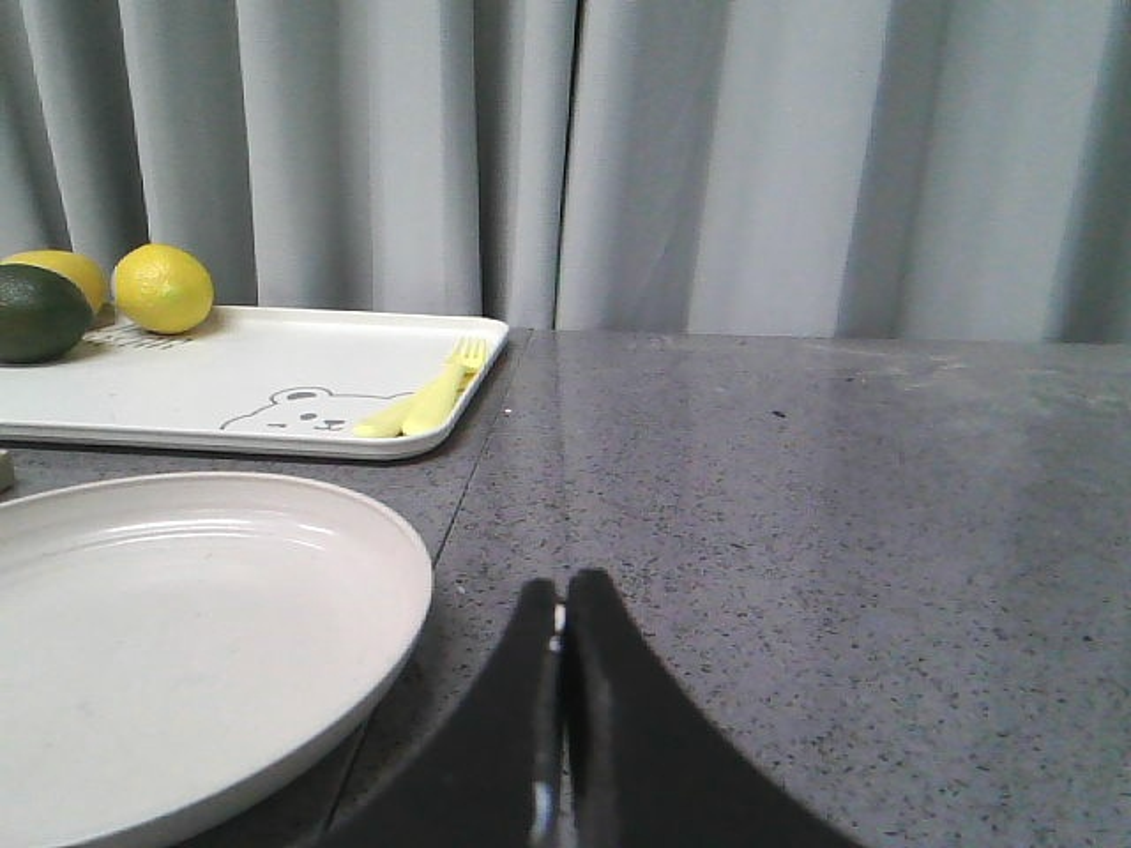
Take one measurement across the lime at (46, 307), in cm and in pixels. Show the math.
Actual span ≈ 5.9 cm
Edges: (46, 269), (46, 359)
Span in pixels = 359 − 269 = 90 px
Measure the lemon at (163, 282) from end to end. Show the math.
Actual span ≈ 6.5 cm
Edges: (163, 244), (163, 333)
Span in pixels = 333 − 244 = 89 px
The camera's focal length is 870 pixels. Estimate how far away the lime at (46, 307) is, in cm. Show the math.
Depth = focal length × actual span ÷ span in pixels = 870 × 5.9 ÷ 90 = 57.0 cm
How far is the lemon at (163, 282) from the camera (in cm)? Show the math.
Depth = focal length × actual span ÷ span in pixels = 870 × 6.5 ÷ 89 = 63.5 cm
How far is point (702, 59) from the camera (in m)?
0.66
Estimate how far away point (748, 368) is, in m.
0.62
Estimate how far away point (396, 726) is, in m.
0.26
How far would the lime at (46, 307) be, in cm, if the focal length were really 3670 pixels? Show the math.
Depth = focal length × actual span ÷ span in pixels = 3670 × 5.9 ÷ 90 = 240.6 cm
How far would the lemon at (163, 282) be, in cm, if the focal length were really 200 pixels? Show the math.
Depth = focal length × actual span ÷ span in pixels = 200 × 6.5 ÷ 89 = 14.6 cm
